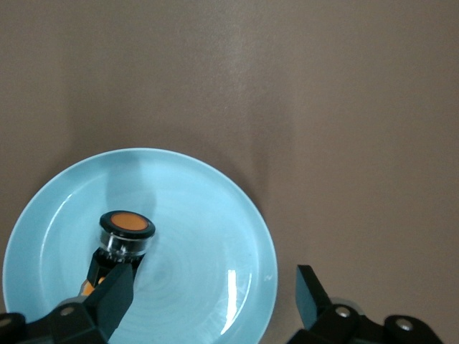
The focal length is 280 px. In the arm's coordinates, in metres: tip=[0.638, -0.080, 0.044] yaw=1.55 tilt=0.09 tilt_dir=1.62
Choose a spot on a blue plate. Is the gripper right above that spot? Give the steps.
Blue plate: pixel (206, 283)
Where the gripper would land: (212, 253)
Offset right in the image ≈ -0.007 m
Offset up in the image ≈ -0.023 m
Image right, in the arm's axes = (cos(yaw), sin(yaw)) = (cos(1.55), sin(1.55)) = (0.021, 1.000)
Image up, in the arm's axes = (-sin(yaw), cos(yaw)) = (-1.000, 0.021)
Move = offset right · image right + offset up · image up = -0.007 · (0.021, 1.000) + (-0.023) · (-1.000, 0.021) = (0.023, -0.007) m
New position = tip + move = (0.638, -0.080) + (0.023, -0.007) = (0.661, -0.087) m
Distance to move = √(0.023² + (-0.007)²) = 0.024 m
Lined up (within 0.02 m)? 0.024 ≥ 0.02, so no
